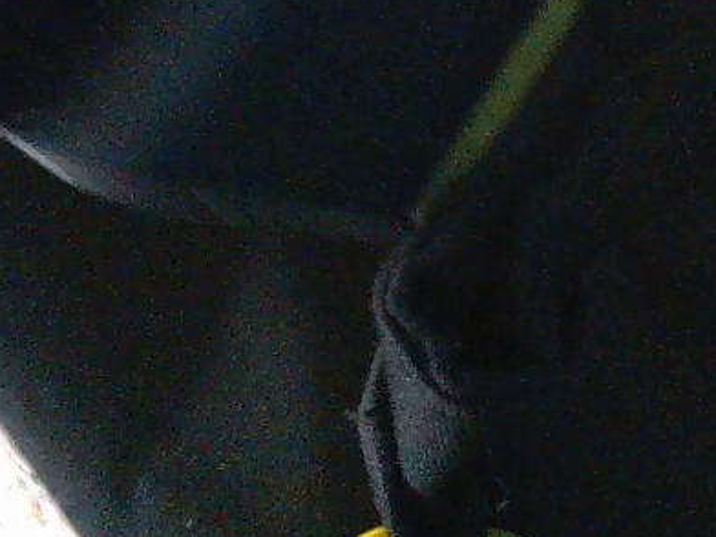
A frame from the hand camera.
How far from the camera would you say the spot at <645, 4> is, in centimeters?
12.9cm.
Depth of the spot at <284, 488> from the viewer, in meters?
0.123m.
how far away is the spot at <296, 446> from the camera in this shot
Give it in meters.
0.124m.
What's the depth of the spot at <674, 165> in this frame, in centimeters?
12.3cm.
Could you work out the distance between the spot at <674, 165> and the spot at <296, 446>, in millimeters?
83mm.
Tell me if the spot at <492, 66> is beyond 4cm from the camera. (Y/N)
Y.
